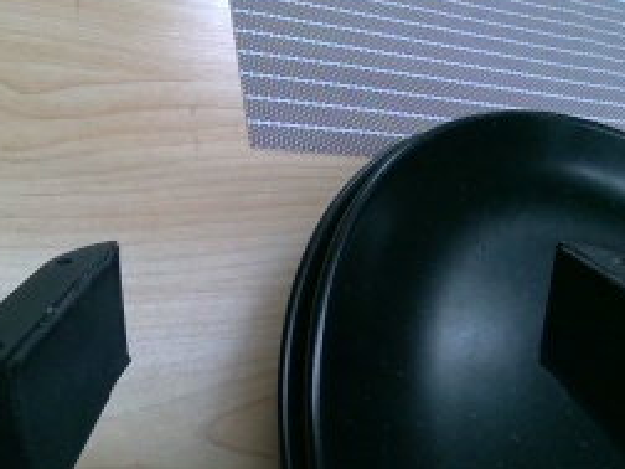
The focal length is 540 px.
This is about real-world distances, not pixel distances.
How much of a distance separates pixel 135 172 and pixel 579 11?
0.306 m

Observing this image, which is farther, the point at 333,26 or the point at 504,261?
the point at 333,26

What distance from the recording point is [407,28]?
0.895 ft

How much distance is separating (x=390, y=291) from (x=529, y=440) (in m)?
0.062

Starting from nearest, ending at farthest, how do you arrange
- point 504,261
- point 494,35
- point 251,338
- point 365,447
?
point 365,447 → point 251,338 → point 504,261 → point 494,35

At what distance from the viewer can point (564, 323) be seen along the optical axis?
9.5cm

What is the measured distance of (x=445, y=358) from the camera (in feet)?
0.539

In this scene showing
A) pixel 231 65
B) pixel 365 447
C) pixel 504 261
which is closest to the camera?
pixel 365 447

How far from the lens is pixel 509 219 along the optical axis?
18.8cm

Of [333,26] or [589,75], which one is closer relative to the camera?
[333,26]

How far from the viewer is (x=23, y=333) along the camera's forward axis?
0.211 ft

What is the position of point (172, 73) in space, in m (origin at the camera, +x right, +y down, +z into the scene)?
(-0.054, -0.062, 0.206)

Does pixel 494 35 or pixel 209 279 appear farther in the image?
pixel 494 35

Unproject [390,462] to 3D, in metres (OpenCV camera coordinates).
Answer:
(0.021, 0.061, 0.144)

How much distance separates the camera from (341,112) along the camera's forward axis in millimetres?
226

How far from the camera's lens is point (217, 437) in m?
0.145

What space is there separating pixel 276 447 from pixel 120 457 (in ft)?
0.137

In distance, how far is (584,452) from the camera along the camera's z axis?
0.169 meters

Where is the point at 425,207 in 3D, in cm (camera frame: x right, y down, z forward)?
(3.5, -0.9, 17.1)

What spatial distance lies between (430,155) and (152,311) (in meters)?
0.097

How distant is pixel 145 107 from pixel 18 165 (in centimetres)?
4.9

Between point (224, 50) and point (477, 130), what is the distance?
10.8 cm

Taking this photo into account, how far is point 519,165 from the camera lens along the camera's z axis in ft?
0.627
